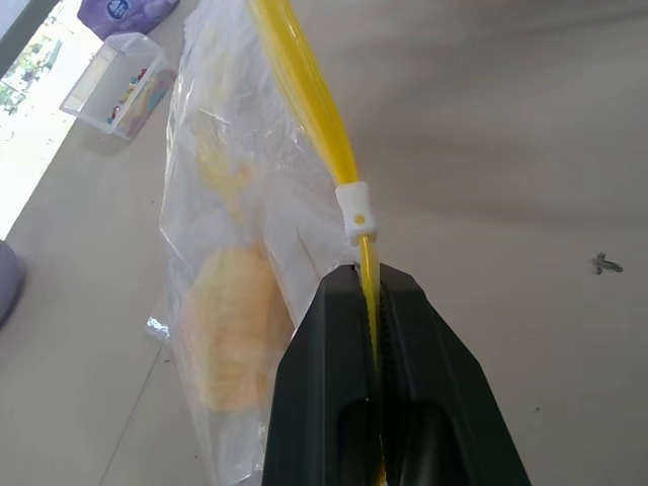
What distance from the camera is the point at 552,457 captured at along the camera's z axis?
0.347ft

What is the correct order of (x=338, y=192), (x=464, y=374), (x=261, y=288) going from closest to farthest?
(x=464, y=374) → (x=338, y=192) → (x=261, y=288)

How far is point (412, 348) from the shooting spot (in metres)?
0.065

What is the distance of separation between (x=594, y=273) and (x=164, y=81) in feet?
1.155

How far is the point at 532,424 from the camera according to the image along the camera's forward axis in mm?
111

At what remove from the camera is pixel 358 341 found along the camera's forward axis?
66 millimetres

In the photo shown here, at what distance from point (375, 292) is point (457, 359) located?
0.79 inches

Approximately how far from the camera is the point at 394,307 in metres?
0.071

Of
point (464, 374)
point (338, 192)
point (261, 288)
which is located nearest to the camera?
point (464, 374)

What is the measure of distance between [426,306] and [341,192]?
29mm

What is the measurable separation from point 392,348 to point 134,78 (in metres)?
0.396

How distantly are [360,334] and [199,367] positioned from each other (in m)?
0.126

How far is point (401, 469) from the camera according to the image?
0.211ft

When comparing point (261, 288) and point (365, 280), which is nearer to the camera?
point (365, 280)

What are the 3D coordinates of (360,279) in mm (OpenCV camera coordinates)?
(7, 7, 79)

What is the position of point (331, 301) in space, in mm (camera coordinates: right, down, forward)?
(2, 10, 72)

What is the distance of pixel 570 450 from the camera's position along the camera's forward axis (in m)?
0.104

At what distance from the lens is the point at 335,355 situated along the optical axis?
63 mm

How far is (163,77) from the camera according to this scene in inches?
13.65

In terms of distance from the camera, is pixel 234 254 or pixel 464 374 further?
pixel 234 254

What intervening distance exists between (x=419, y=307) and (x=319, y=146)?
4.1 cm

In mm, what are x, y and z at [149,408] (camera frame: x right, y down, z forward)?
(-85, 81, 193)

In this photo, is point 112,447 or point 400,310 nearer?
point 400,310
